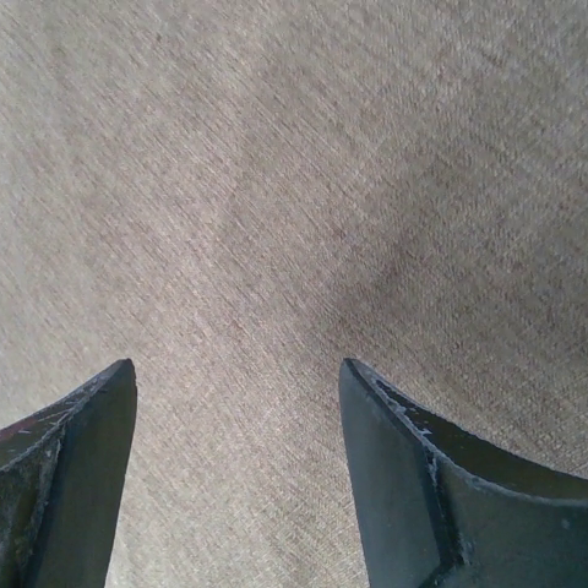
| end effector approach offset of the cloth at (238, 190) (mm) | 64 |
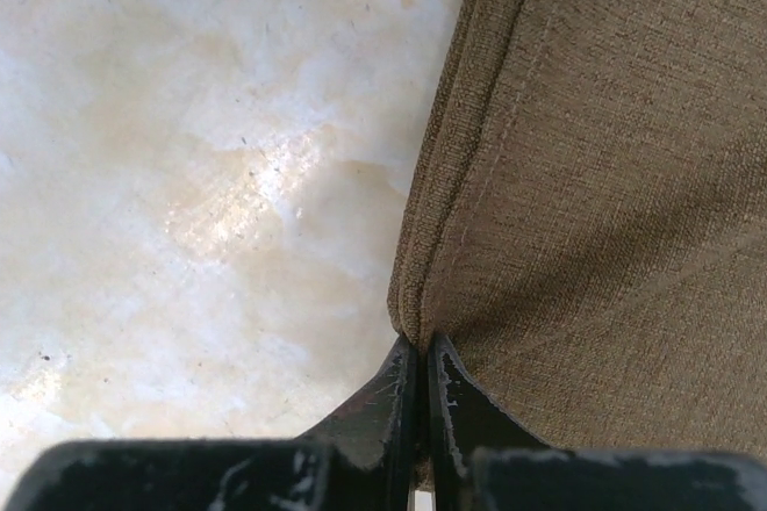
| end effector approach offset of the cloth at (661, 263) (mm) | 18 |
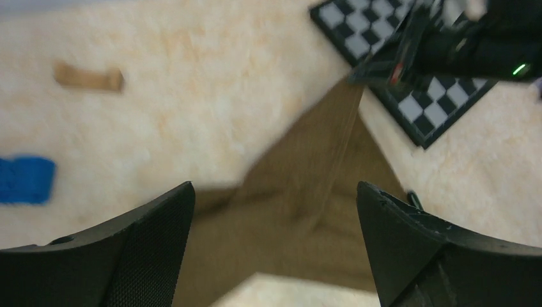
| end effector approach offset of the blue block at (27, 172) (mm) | 100 |
